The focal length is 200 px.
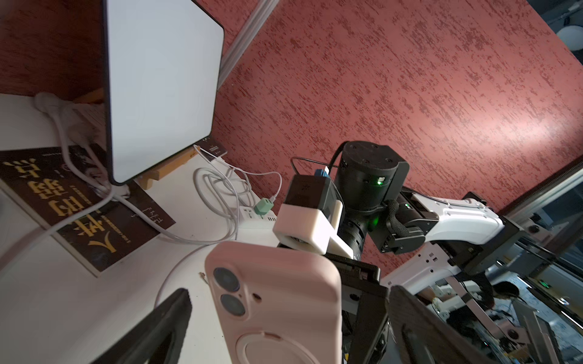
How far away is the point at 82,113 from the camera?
0.418 metres

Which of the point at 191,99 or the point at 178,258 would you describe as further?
the point at 191,99

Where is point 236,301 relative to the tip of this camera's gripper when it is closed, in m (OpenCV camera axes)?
(-0.028, 0.009, 0.013)

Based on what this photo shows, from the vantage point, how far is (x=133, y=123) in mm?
318

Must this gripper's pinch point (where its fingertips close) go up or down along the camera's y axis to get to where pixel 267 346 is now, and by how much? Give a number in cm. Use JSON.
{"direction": "down", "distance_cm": 3.8}

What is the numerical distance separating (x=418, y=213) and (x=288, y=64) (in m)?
0.628

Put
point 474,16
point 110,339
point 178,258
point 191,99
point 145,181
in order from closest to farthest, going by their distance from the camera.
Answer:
point 110,339 < point 178,258 < point 145,181 < point 191,99 < point 474,16

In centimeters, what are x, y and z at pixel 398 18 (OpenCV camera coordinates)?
(33.0, -46.0, 61.9)

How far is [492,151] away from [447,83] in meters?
0.251

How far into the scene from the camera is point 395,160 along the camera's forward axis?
0.707 feet

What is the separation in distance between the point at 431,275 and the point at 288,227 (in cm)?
43.5

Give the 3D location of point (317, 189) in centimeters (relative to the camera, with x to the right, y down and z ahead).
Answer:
(1.9, 0.6, 13.9)

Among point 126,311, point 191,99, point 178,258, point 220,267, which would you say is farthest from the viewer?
point 191,99

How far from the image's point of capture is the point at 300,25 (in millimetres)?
669

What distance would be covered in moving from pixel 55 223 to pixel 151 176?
15.0cm

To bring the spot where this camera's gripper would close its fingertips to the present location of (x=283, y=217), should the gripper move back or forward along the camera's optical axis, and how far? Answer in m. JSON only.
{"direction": "forward", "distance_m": 0.043}

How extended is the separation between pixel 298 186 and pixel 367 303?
0.097 meters

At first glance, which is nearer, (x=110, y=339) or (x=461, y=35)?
(x=110, y=339)

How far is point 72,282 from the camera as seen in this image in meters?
0.253

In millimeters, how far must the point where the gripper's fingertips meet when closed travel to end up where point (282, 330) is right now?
28

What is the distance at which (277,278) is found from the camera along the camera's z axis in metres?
0.094

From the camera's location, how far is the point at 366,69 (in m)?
0.666

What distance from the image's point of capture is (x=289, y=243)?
14.0 centimetres

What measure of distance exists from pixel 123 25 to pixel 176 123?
0.673 feet

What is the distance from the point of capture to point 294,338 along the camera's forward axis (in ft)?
0.359

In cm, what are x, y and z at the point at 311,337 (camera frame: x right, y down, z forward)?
(1.1, 7.6, 10.6)

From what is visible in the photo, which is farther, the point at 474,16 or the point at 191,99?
the point at 474,16
